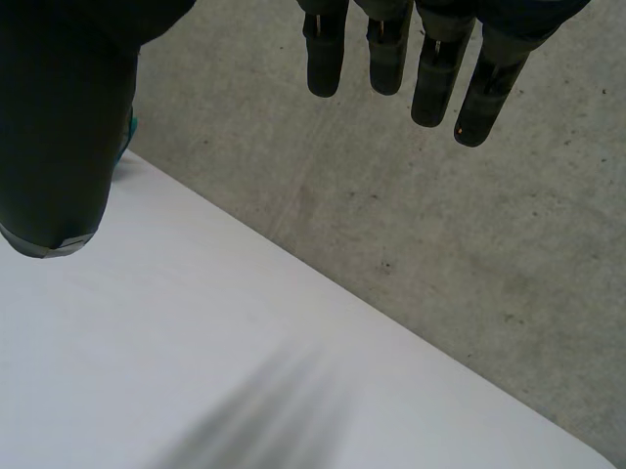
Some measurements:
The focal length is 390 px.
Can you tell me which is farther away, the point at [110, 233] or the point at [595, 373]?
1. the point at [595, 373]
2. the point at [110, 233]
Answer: 1
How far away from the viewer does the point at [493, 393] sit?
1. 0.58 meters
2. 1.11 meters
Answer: 1
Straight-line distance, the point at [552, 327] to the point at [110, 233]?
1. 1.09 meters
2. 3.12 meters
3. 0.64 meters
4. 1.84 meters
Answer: 3
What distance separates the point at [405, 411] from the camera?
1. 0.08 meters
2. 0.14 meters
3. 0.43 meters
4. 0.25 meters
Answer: 3
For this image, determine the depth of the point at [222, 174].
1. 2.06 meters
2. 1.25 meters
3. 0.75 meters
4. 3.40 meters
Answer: 3
